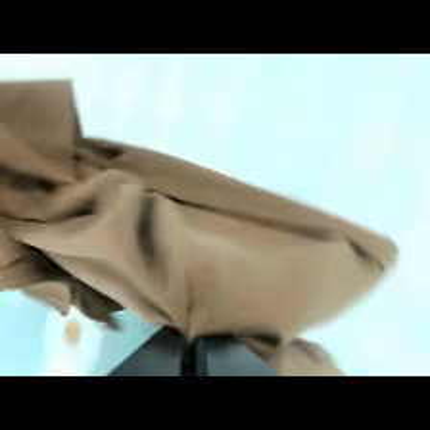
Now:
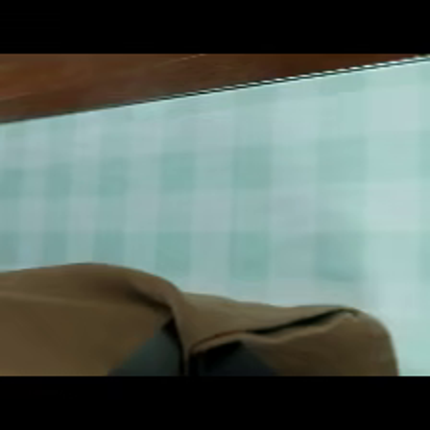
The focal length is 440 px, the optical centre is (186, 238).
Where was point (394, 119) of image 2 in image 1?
out of view
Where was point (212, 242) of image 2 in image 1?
out of view
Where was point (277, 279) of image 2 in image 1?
out of view
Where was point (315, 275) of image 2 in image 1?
out of view
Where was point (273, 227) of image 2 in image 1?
out of view
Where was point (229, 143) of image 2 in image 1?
out of view
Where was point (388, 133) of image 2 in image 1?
out of view
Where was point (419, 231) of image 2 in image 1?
out of view
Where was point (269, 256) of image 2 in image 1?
out of view
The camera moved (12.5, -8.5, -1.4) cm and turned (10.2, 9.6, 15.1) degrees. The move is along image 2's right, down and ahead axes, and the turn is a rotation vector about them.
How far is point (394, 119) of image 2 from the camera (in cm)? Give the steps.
In image 1: out of view, so can't triangulate
Depth ~ 36.8 cm
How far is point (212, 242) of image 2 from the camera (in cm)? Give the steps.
In image 1: out of view, so can't triangulate
Depth ~ 42.7 cm
